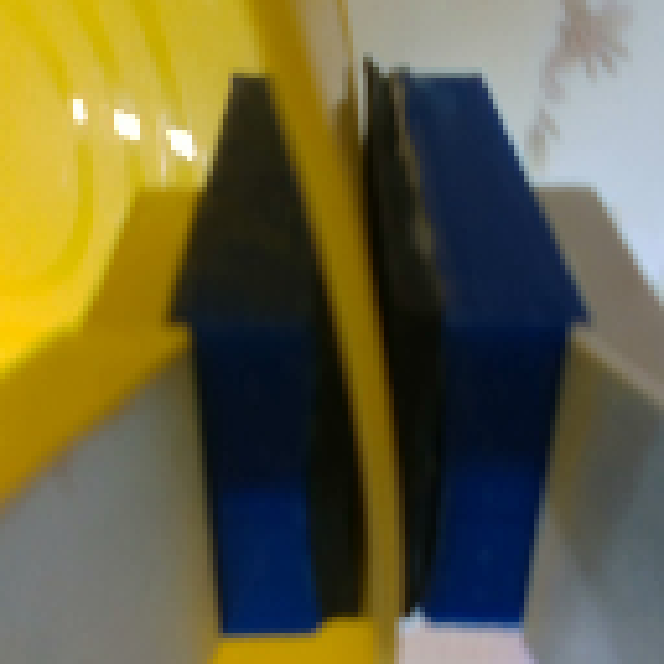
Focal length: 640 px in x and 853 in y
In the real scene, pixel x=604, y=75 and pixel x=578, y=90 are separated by 11 mm, point to point.
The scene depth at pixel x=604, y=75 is 281 mm.
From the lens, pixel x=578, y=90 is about 285 mm away.
